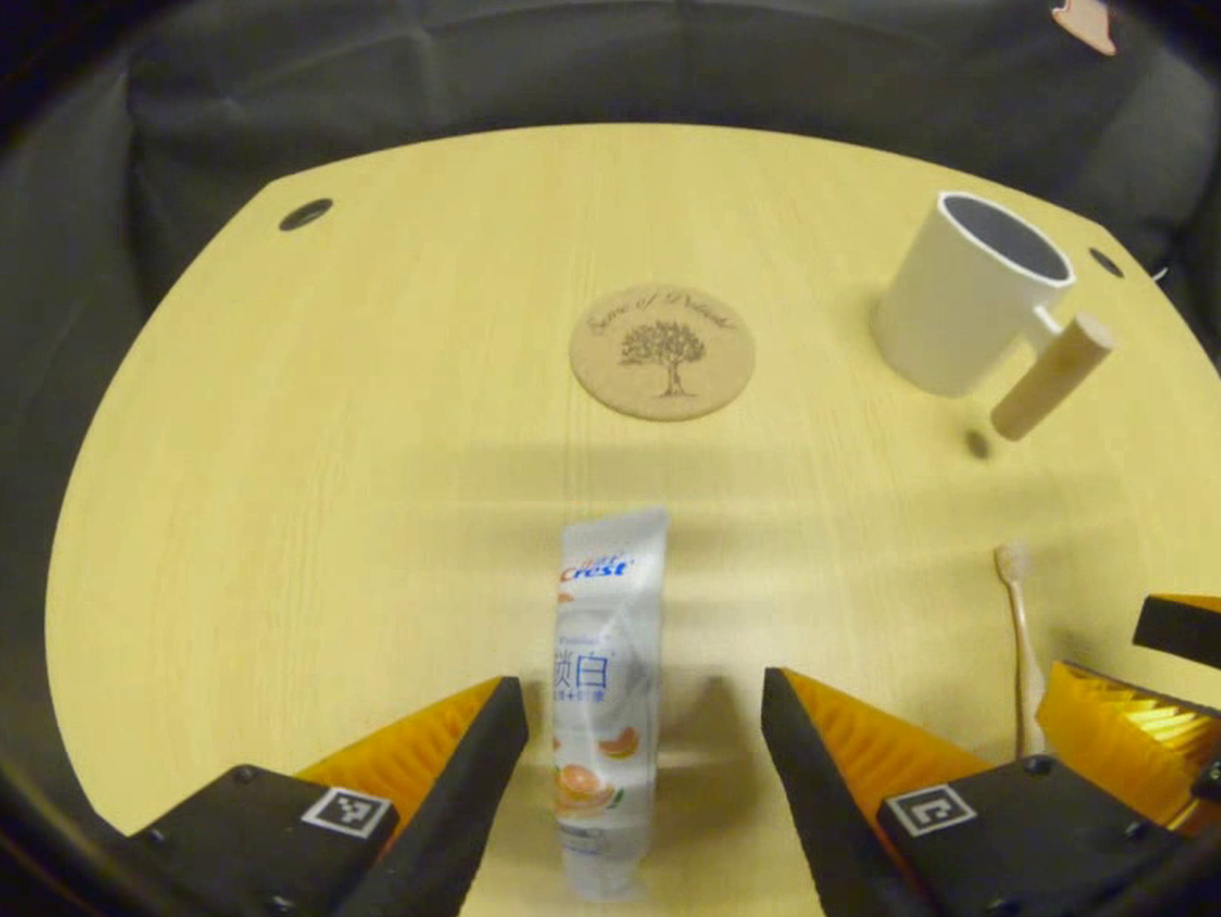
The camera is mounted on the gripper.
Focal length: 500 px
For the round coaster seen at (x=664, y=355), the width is 9.2 cm.
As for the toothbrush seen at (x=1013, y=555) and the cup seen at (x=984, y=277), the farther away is the toothbrush.
